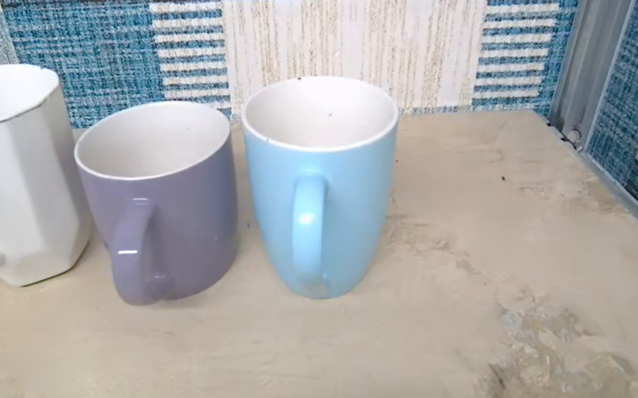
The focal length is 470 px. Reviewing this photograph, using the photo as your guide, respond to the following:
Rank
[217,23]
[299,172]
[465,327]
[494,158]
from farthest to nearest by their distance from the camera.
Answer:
[217,23] → [494,158] → [465,327] → [299,172]

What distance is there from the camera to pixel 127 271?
21.5 cm

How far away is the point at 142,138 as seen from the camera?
29.6cm

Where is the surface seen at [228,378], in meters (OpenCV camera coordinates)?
(-0.047, 0.086, 0.243)

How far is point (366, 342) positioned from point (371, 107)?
12.2 cm

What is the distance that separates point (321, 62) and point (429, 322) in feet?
0.949

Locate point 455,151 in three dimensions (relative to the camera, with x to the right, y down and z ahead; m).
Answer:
(0.117, -0.039, 0.418)

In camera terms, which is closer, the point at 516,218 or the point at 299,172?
the point at 299,172

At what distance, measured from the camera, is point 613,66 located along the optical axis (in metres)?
0.462

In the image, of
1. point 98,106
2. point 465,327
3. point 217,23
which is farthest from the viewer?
point 98,106

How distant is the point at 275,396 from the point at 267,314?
0.162ft

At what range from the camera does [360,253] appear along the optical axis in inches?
10.41

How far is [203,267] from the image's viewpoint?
275 mm

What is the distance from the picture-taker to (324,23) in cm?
45.8

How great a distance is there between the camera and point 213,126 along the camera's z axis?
0.941 ft

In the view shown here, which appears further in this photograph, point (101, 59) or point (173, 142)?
point (101, 59)

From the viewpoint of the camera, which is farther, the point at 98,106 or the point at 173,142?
the point at 98,106

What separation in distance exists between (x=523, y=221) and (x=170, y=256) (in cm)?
24.1

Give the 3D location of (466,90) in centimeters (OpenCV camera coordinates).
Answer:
(15.2, -10.6, 50.0)

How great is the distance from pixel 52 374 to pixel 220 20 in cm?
32.8

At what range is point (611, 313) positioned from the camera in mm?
279

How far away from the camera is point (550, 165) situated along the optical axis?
0.401 meters

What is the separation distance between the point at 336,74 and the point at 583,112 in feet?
0.817
